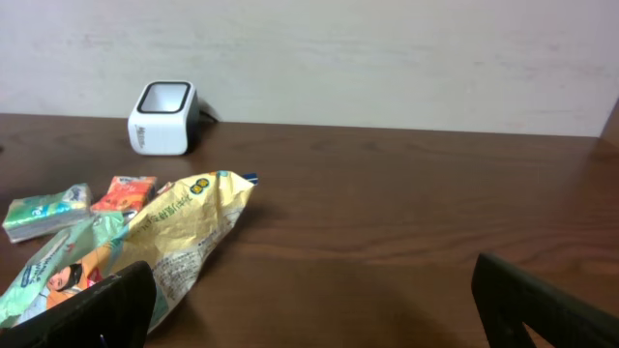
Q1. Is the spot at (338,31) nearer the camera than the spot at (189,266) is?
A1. No

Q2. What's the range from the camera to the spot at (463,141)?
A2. 559 mm

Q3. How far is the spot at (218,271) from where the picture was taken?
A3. 304 mm

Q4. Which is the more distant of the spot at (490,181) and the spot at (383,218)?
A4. The spot at (490,181)

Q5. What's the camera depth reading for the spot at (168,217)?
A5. 257 mm

